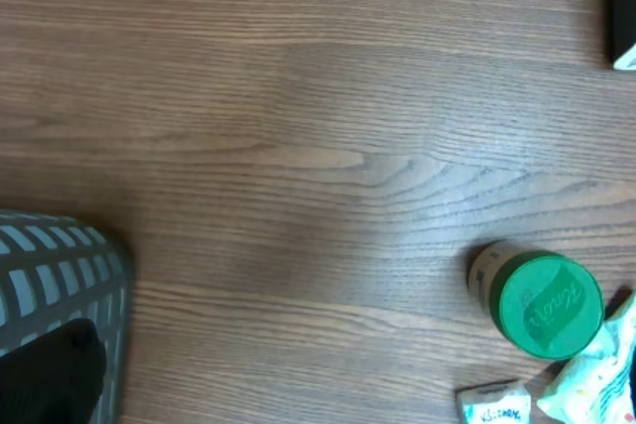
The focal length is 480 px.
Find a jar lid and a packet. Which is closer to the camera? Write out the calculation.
Jar lid: pixel (549, 310), depth ≈ 29.7 cm
Packet: pixel (495, 403), depth ≈ 35.3 cm
Depths: 29.7 < 35.3
Closer to the camera: jar lid
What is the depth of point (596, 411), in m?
0.344
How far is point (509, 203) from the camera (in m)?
0.382
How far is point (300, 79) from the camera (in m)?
0.391
